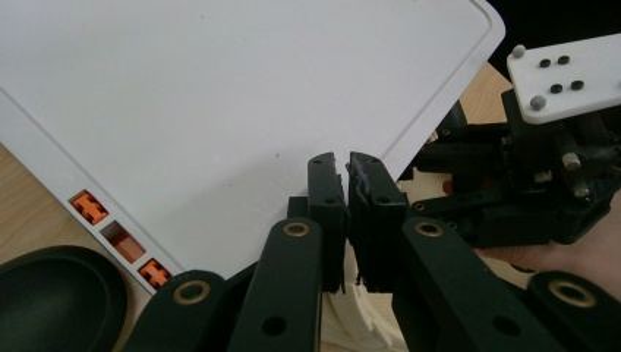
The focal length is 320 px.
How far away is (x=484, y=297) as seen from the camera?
0.170ft

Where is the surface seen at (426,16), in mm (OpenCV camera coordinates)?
(66, -90, 179)

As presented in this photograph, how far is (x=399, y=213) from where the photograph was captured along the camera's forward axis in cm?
7.5

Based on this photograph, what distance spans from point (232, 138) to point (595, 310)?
0.336 ft

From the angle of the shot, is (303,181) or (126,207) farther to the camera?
(303,181)

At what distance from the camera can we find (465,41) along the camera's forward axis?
0.590 feet

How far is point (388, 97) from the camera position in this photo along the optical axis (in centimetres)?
14.4

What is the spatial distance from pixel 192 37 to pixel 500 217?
16.5cm

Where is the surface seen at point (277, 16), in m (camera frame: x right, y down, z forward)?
(-0.015, -0.072, 0.143)

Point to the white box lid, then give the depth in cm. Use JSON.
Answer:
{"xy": [242, 88], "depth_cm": 12.3}

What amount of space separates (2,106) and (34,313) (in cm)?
15.8

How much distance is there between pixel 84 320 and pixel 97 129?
0.16 m

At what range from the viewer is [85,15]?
0.11 m

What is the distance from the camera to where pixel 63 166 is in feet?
0.29

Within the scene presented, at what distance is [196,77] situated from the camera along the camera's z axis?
0.387 ft

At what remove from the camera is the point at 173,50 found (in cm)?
11.9

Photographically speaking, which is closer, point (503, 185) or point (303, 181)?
point (303, 181)

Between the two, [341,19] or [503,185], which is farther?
[503,185]
